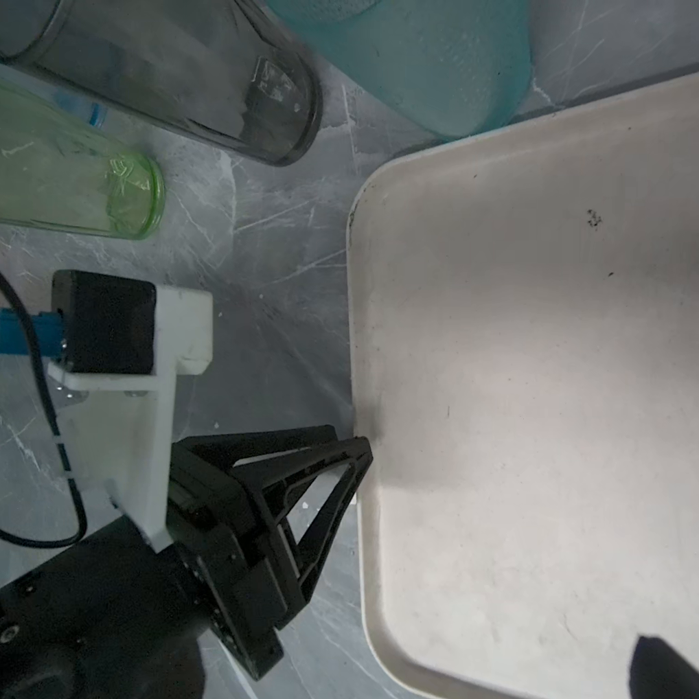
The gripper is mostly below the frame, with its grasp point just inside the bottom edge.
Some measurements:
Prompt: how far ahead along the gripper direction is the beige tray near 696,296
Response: roughly 12.9 cm

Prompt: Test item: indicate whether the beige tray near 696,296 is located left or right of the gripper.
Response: right

